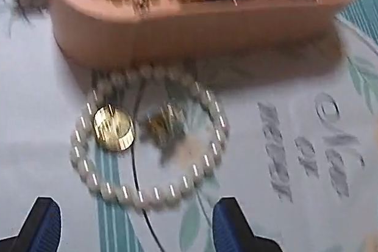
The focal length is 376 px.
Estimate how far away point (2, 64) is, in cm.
18.6
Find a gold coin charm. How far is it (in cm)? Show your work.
Pixel: (113, 127)
Endpoints: (111, 105), (115, 152)
Size in the image = sqrt((115 - 111)^2 + (152 - 105)^2) = 47 px
Physical size: about 2.3 cm
Distance from the camera = focal length * physical size / size in the image = 376 * 2.3 / 47 = 18.4 cm
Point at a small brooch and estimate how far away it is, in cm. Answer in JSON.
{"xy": [163, 126], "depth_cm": 18.4}
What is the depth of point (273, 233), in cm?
17.1
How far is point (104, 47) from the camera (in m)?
0.17
